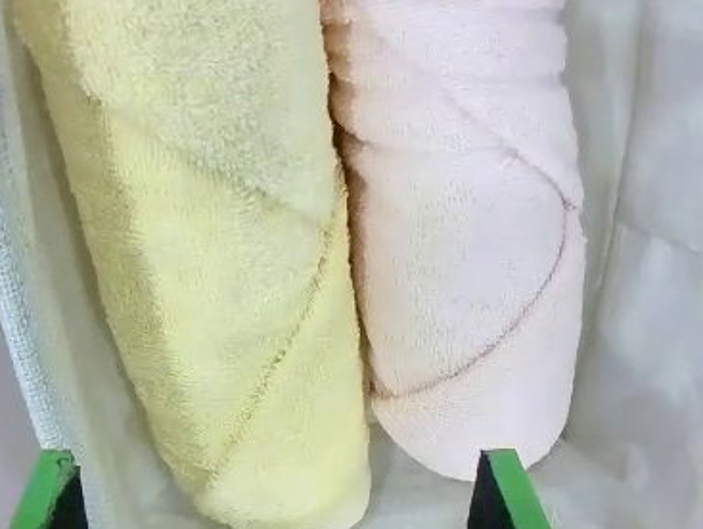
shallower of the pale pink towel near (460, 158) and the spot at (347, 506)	the pale pink towel near (460, 158)
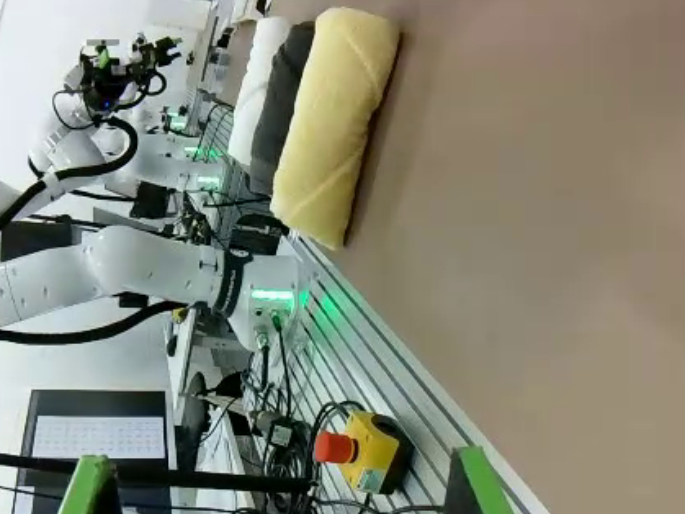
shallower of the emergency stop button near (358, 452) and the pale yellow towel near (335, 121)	the pale yellow towel
